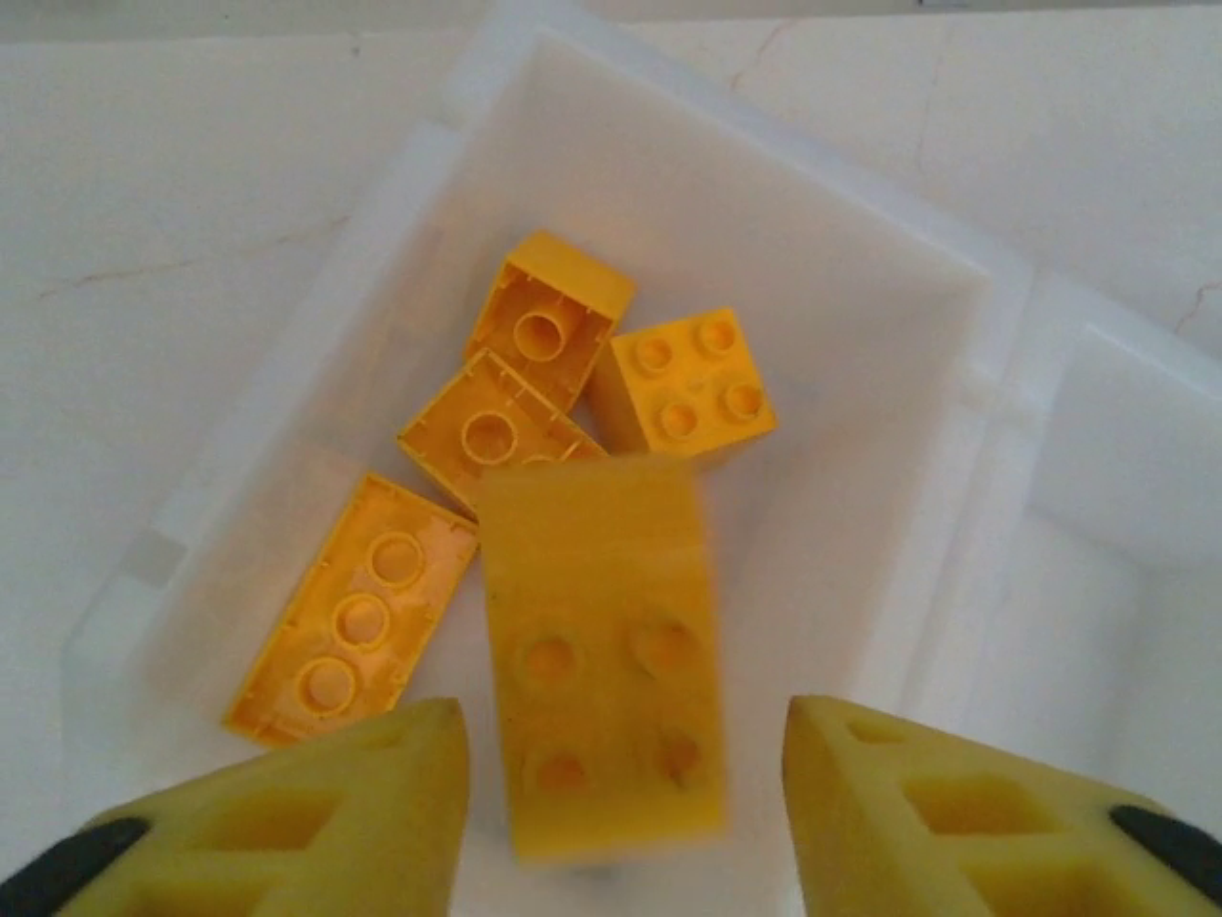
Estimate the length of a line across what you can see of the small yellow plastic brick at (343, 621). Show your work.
Physical size ~ 3.0 cm
Endpoints: (296, 596), (415, 661)
Apparent size = sqrt((415 - 296)**2 + (661 - 596)**2) = 136 px
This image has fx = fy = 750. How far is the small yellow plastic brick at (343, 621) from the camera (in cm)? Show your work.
Distance = focal length * physical size / apparent size = 750 * 3.0 / 136 = 16.5 cm
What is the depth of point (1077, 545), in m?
0.22
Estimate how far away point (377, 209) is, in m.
0.13
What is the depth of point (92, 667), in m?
0.11
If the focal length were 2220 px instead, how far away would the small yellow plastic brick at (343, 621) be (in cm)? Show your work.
Distance = focal length * physical size / apparent size = 2220 * 3.0 / 136 = 49.0 cm
